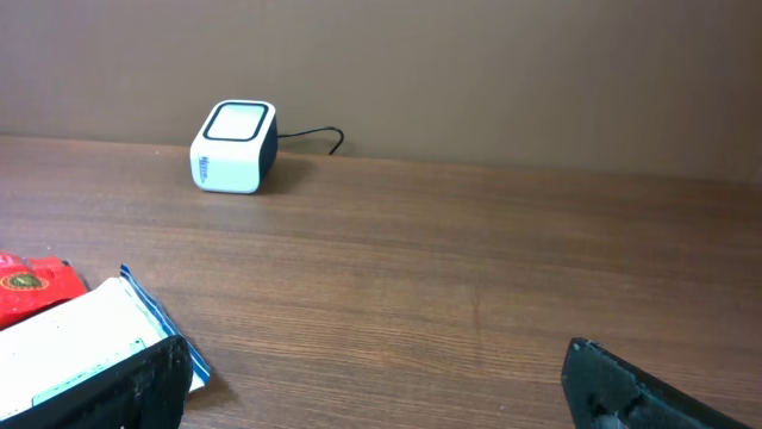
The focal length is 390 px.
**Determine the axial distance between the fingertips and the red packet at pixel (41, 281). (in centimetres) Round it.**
Around 18 centimetres forward.

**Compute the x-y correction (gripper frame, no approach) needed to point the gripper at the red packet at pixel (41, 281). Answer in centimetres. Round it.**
Aligning the claw with the red packet at pixel (41, 281) in the tool frame takes 27 centimetres to the left and 11 centimetres down.

